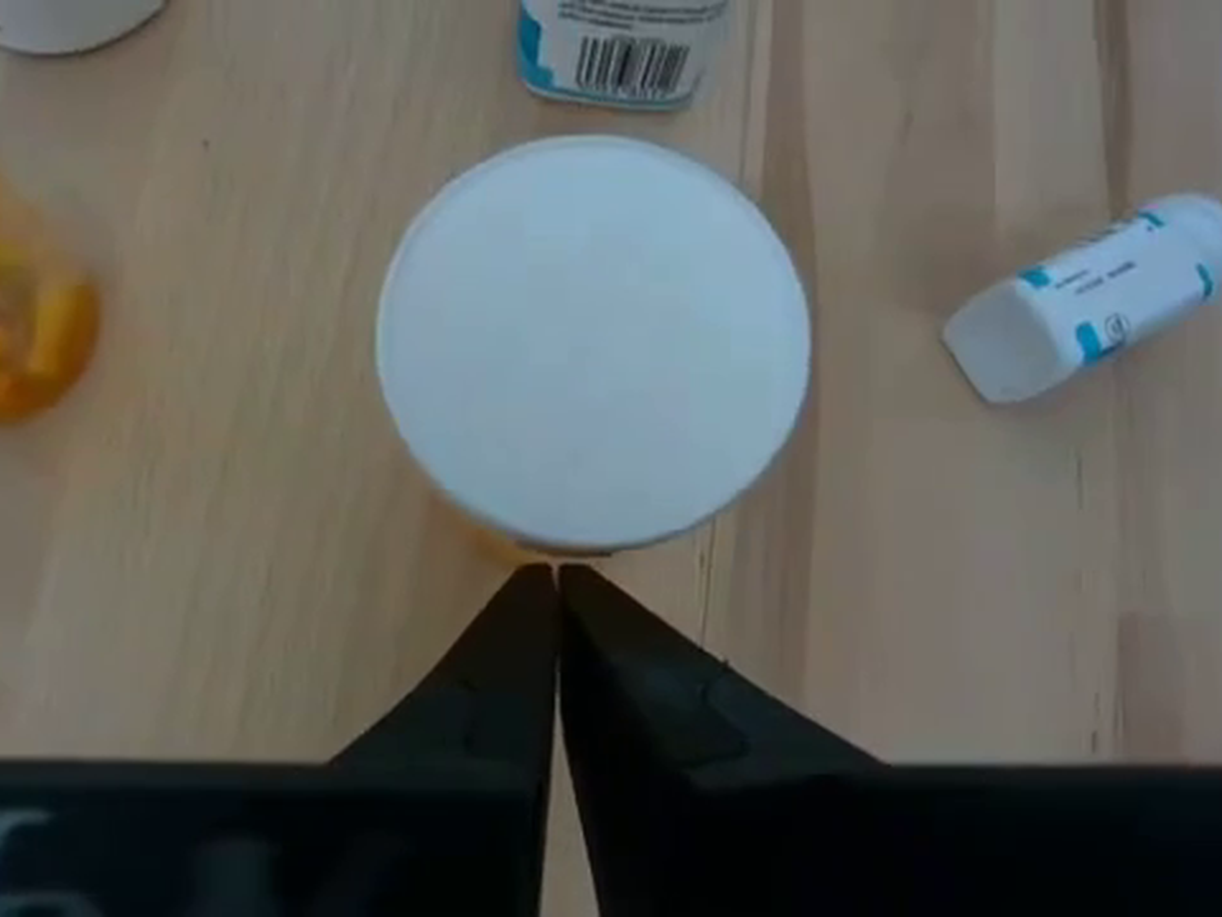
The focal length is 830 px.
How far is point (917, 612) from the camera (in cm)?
28.9
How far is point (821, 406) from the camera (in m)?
0.303
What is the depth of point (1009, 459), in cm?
30.1
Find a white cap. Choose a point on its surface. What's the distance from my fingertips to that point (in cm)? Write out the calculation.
Where the fingertips would meet: pixel (568, 611), depth ≈ 11.0 cm
White cap: pixel (596, 314), depth ≈ 8.3 cm
Ahead = object depth - fingertip depth = 8.3 - 11.0 = -2.7 cm
Right of the fingertips ≈ 0.0 cm
Down from the fingertips ≈ -3.4 cm
Distance = sqrt(ahead^2 + right^2 + down^2) = sqrt((-2.7)^2 + 0.0^2 + (-3.4)^2) = 4.3 cm
